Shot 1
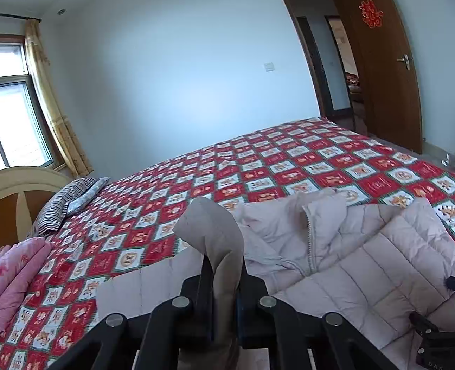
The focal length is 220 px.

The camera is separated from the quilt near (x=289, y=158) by 769 millimetres.
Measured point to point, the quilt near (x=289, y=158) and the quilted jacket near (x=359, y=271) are 572 millimetres apart.
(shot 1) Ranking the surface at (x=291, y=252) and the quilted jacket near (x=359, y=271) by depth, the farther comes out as the surface at (x=291, y=252).
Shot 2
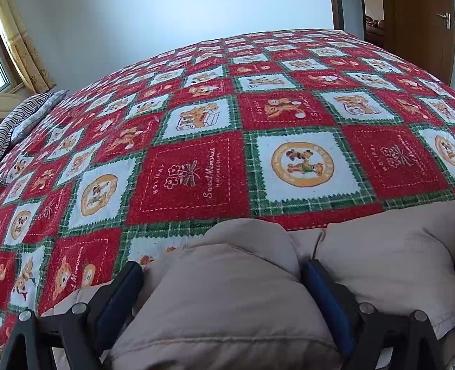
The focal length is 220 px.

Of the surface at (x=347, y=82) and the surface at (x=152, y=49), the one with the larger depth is the surface at (x=152, y=49).
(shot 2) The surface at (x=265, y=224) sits 107 millimetres from the camera.
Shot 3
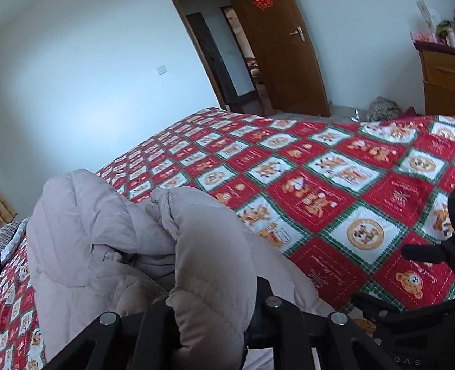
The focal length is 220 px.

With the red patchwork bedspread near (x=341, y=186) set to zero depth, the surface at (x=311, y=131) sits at 217 millimetres.
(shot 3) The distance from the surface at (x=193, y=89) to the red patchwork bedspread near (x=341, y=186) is 2161 millimetres.
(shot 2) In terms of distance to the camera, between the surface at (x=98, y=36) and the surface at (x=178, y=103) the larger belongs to the surface at (x=98, y=36).
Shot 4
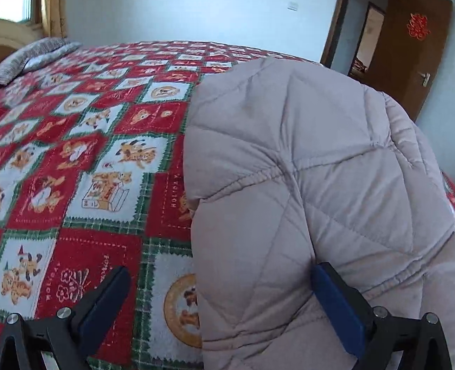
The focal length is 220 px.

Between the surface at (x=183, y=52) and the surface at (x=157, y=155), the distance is 644 millimetres.
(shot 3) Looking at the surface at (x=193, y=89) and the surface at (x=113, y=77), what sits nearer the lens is the surface at (x=113, y=77).
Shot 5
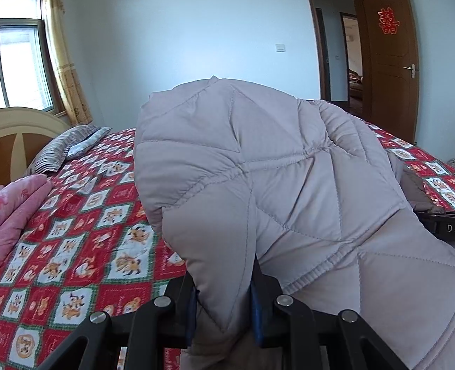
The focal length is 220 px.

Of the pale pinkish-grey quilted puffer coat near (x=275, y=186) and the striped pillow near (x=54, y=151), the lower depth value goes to the pale pinkish-grey quilted puffer coat.
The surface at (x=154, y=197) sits 116 millimetres from the camera.
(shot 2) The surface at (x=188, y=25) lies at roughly 1412 millimetres from the camera.
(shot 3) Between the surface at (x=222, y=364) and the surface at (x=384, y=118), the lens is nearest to the surface at (x=222, y=364).
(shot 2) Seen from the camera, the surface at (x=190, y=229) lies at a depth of 139 millimetres.
